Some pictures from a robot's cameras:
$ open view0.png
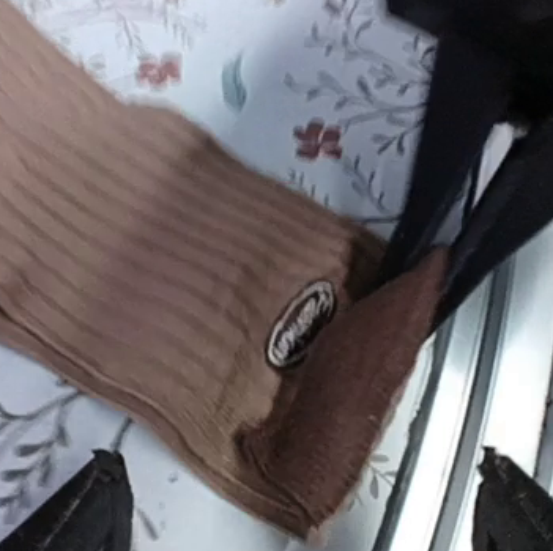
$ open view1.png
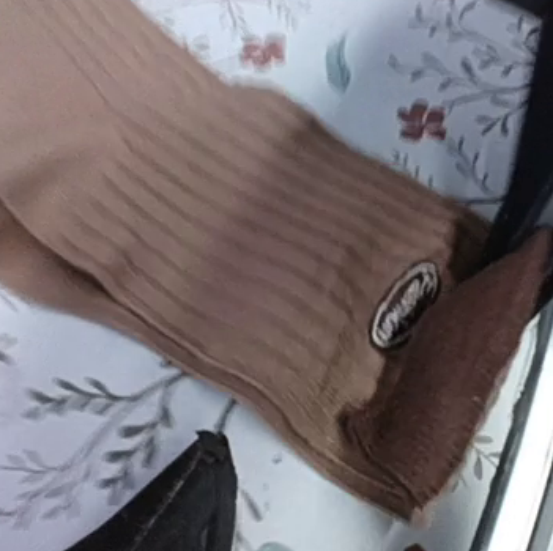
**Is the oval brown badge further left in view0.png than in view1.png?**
Yes

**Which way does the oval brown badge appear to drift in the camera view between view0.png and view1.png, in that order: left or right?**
Right

